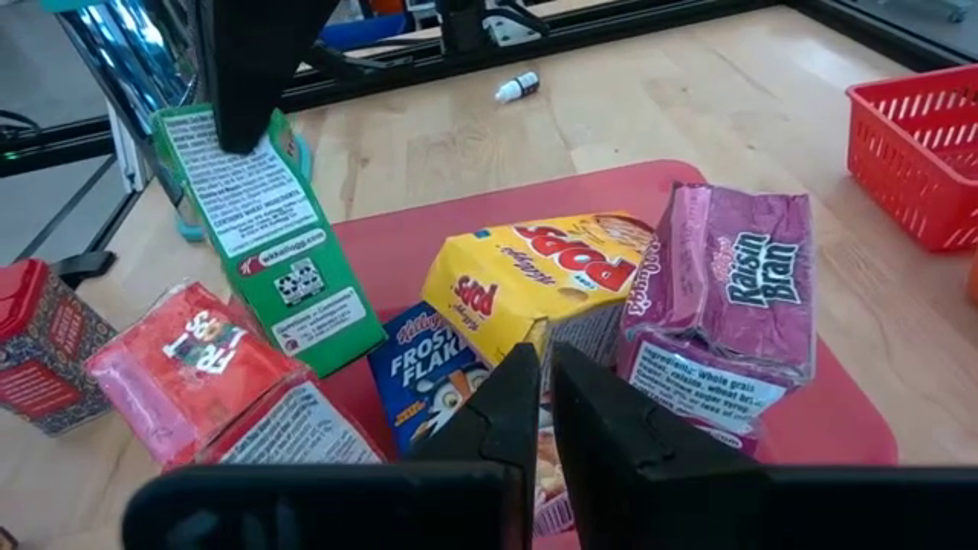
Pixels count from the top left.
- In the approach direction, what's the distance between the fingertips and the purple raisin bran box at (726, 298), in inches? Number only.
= 1.0
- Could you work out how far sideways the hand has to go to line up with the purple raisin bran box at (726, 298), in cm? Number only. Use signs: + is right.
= 5.2
